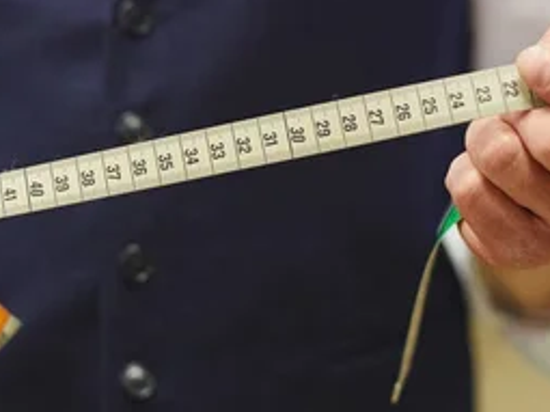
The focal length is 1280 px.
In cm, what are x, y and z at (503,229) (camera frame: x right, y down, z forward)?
(10, 1, 61)

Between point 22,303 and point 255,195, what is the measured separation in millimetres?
149

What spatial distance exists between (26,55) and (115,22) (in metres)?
0.06

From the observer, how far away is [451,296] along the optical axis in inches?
32.4

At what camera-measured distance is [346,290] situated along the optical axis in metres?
0.76

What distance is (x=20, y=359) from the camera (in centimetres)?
73

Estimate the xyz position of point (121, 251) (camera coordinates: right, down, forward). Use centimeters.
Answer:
(-9, 3, 72)

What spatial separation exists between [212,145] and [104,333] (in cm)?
17

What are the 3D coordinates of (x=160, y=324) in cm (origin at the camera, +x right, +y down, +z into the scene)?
(-7, 7, 73)

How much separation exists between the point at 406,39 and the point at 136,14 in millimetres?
162

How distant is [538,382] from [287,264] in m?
1.25

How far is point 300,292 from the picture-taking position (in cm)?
75

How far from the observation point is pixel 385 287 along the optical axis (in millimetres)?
773

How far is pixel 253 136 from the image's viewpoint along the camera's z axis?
0.61 metres

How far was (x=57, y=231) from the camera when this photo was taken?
0.73 m

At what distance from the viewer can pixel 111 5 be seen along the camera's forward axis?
2.34 feet

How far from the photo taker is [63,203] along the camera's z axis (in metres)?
0.61

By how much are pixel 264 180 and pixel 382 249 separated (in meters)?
0.08
